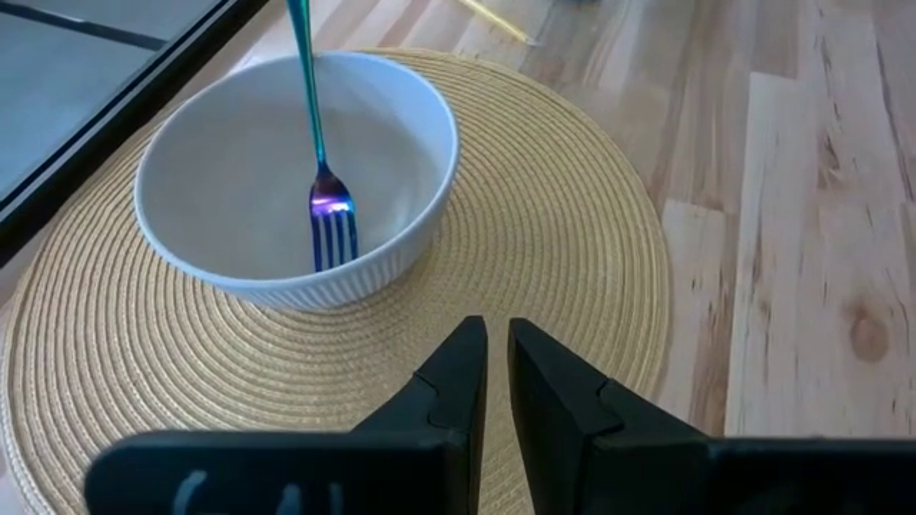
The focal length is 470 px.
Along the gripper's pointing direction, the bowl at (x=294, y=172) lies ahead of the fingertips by 0.178 metres.
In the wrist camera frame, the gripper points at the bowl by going up.
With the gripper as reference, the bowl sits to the left.
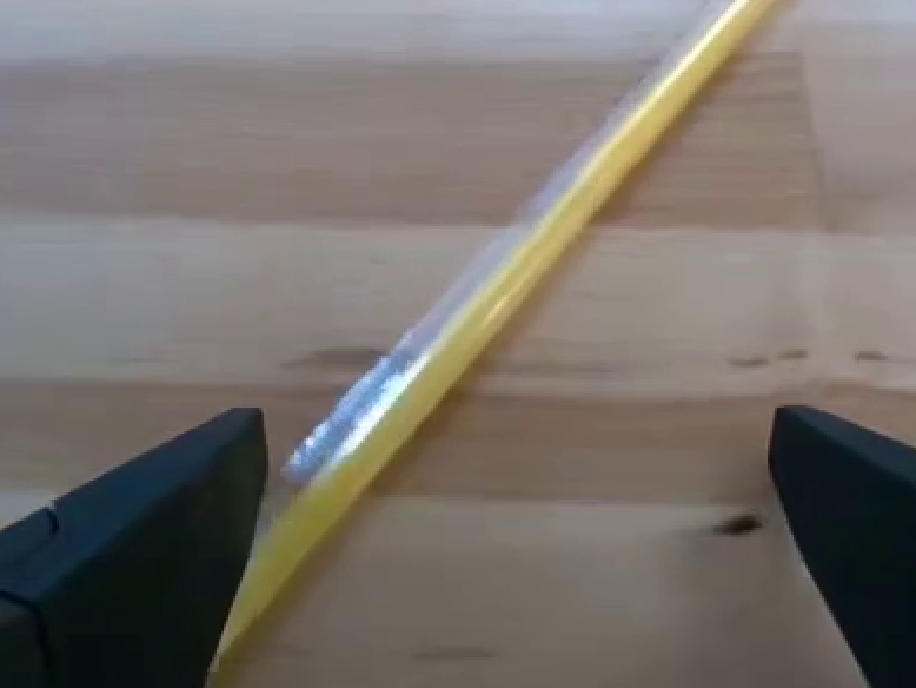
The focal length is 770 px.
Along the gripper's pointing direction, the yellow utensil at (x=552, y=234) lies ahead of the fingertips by 0.026 metres.
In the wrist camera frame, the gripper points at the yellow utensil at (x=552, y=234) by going up.
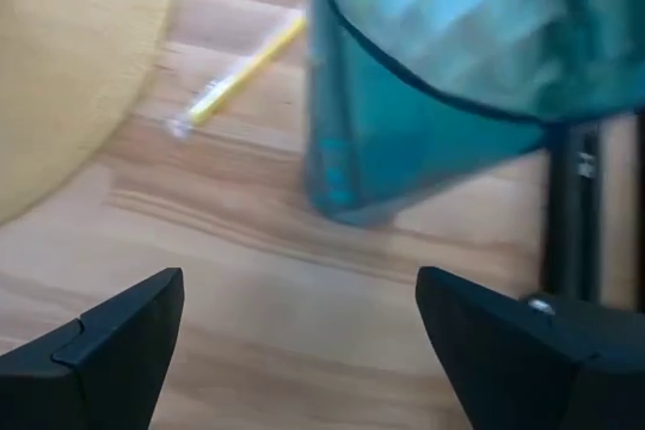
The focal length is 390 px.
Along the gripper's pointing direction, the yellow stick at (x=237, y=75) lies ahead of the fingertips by 0.170 metres.
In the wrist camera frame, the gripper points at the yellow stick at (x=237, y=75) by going up.
